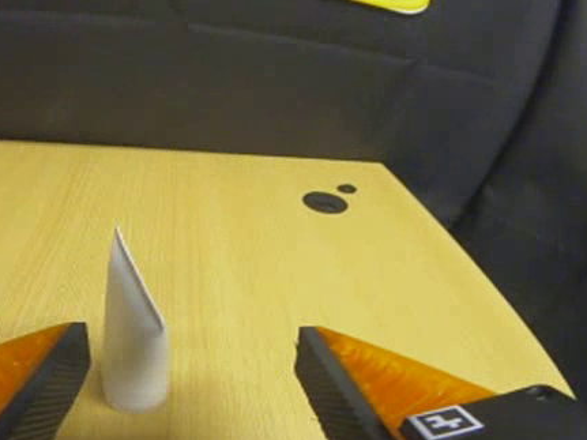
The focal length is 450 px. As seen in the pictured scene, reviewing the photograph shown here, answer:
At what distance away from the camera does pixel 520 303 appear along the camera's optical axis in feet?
2.411

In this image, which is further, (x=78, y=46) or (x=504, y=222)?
(x=504, y=222)

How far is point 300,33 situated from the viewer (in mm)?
522

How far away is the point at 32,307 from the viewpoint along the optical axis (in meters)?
0.285

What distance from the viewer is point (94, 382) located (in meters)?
0.249

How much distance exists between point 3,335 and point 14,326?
1.4 cm

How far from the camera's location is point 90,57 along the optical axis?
455 millimetres

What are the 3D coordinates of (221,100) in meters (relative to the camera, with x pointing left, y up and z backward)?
(0.094, 0.183, -0.554)

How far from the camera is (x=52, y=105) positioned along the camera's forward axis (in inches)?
18.93

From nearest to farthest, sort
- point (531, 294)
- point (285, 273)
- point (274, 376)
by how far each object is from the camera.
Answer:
point (274, 376), point (285, 273), point (531, 294)

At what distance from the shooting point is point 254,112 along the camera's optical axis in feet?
1.908

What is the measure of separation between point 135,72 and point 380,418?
0.523 m

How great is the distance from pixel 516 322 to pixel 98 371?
0.407 m

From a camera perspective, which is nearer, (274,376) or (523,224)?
(274,376)

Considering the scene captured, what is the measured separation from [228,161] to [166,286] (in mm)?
297

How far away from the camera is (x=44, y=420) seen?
8.9 cm

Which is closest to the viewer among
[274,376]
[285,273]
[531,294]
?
[274,376]

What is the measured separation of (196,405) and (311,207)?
33.0 cm

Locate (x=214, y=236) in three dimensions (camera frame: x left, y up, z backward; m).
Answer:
(0.081, -0.020, -0.440)

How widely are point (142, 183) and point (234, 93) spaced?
18.8cm

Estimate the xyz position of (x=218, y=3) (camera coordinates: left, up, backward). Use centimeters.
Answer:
(8.0, 30.0, -46.2)

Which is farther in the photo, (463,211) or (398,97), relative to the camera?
(463,211)

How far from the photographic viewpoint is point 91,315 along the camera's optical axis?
0.982ft
